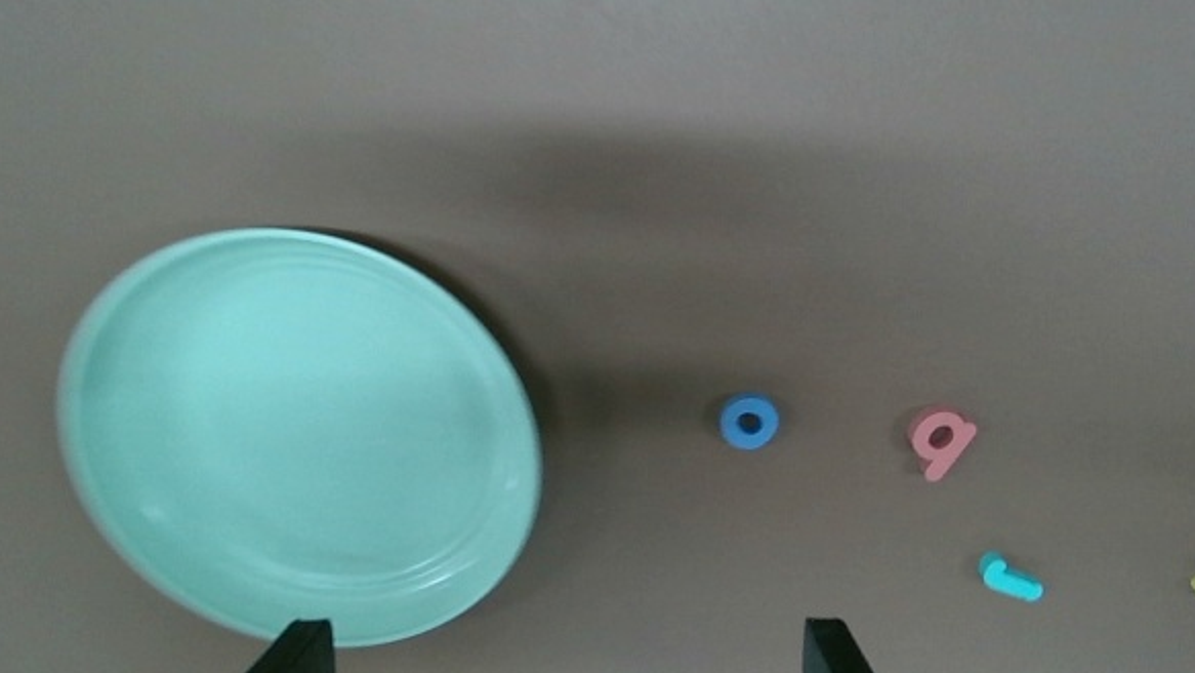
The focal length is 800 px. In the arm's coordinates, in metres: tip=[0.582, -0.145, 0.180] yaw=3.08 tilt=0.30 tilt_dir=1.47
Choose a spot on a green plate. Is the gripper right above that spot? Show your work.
Green plate: at (298, 433)
Spot straight below the gripper: (601, 314)
Error right in the image: about -0.136 m
Error up in the image: about -0.052 m
Image right, in the arm's axes = (cos(yaw), sin(yaw)) = (cos(3.08), sin(3.08)) = (-0.998, 0.062)
Image up, in the arm's axes = (-sin(yaw), cos(yaw)) = (-0.062, -0.998)
Move = error right * image right + error up * image up = -0.136 * (-0.998, 0.062) + (-0.052) * (-0.062, -0.998) = (0.139, 0.043) m
New position = tip + move = (0.582, -0.145) + (0.139, 0.043) = (0.721, -0.102) m
Length of the move = sqrt(0.139^2 + 0.043^2) = 0.145 m
Lined up (within 0.02 m)? 0.145 >= 0.02, so no
